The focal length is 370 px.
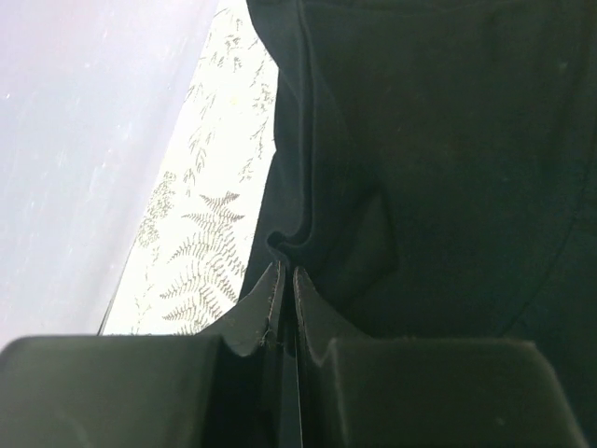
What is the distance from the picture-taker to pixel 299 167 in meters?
0.237

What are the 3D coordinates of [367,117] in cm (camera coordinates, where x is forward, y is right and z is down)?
(21.6, 4.5, -6.5)

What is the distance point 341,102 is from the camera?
226mm

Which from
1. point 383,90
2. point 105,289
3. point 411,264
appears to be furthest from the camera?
point 105,289

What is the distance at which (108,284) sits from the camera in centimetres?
37.5

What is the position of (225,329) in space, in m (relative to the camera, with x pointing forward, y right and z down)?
(0.081, -0.015, 0.023)

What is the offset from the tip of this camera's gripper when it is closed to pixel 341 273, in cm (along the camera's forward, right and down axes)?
(5.5, 3.0, 0.8)

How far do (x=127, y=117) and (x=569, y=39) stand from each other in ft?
1.103

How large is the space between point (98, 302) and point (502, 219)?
1.213 ft

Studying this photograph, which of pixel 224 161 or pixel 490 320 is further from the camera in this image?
pixel 224 161

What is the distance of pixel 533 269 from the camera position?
16.8 centimetres

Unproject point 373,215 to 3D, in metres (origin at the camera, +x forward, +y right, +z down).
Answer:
(0.203, 0.046, -0.007)

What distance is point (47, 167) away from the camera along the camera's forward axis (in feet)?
1.006

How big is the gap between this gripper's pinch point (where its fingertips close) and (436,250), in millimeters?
84

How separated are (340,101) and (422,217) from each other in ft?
0.295

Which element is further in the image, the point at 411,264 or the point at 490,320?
the point at 411,264

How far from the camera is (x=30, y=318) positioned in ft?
1.084

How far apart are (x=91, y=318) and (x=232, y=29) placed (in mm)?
319

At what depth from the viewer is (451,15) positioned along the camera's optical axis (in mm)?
200

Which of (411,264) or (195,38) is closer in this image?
(411,264)

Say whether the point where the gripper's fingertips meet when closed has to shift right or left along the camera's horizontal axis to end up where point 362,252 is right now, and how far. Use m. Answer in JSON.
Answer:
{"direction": "right", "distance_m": 0.041}

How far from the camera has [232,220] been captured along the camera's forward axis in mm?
285

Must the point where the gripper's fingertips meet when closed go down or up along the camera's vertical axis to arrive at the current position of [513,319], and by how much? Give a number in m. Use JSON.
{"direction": "down", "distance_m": 0.024}

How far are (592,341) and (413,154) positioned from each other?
0.116m

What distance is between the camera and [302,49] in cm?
24.6

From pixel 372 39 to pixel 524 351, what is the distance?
231 mm

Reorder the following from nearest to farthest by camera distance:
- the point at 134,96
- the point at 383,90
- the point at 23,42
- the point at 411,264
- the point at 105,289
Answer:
the point at 411,264, the point at 383,90, the point at 23,42, the point at 134,96, the point at 105,289
